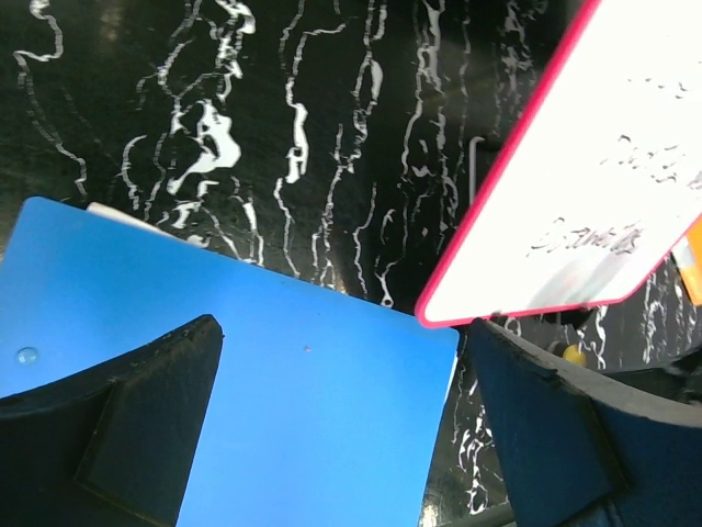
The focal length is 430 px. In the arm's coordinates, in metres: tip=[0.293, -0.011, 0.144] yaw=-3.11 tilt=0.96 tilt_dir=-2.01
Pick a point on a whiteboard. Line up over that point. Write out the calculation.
Whiteboard: at (590, 192)
Going straight down, the gripper lands at: (232, 289)
Error right in the image ≈ 0.225 m
Error up in the image ≈ 0.066 m
Image right, in the arm's axes = (cos(yaw), sin(yaw)) = (cos(-3.11), sin(-3.11)) = (-1.000, -0.032)
Image up, in the arm's axes = (-sin(yaw), cos(yaw)) = (0.032, -1.000)
Move = error right · image right + error up · image up = 0.225 · (-1.000, -0.032) + 0.066 · (0.032, -1.000) = (-0.223, -0.073) m
Goal = tip + move = (0.293, -0.011) + (-0.223, -0.073) = (0.070, -0.084) m
Distance to move = √((-0.223)² + (-0.073)²) = 0.235 m
Lined up to begin with (within 0.02 m)? 0.235 ≥ 0.02, so no
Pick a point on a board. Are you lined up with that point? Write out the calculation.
Board: at (318, 438)
Going straight down, the gripper lands at: (232, 289)
Error right in the image ≈ 0.058 m
Error up in the image ≈ -0.106 m
Image right, in the arm's axes = (cos(yaw), sin(yaw)) = (cos(-3.11), sin(-3.11)) = (-1.000, -0.032)
Image up, in the arm's axes = (-sin(yaw), cos(yaw)) = (0.032, -1.000)
Move = error right · image right + error up · image up = 0.058 · (-1.000, -0.032) + (-0.106) · (0.032, -1.000) = (-0.061, 0.104) m
Goal = tip + move = (0.293, -0.011) + (-0.061, 0.104) = (0.232, 0.093) m
Distance to move = √((-0.061)² + 0.104²) = 0.121 m
Lined up (within 0.02 m)? 0.121 ≥ 0.02, so no
